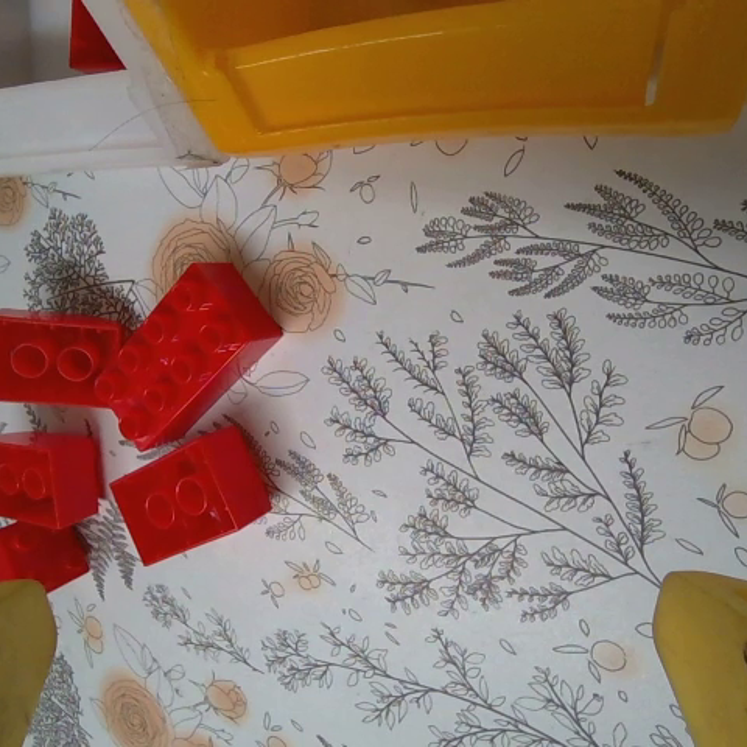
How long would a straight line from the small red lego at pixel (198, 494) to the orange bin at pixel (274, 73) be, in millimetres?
about 126 millimetres
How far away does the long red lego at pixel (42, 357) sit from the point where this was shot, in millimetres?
about 222 millimetres
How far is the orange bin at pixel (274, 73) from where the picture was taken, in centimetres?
about 13.6 centimetres
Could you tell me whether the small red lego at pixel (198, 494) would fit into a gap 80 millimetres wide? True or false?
true
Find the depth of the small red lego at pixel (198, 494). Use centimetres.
about 19.6 centimetres
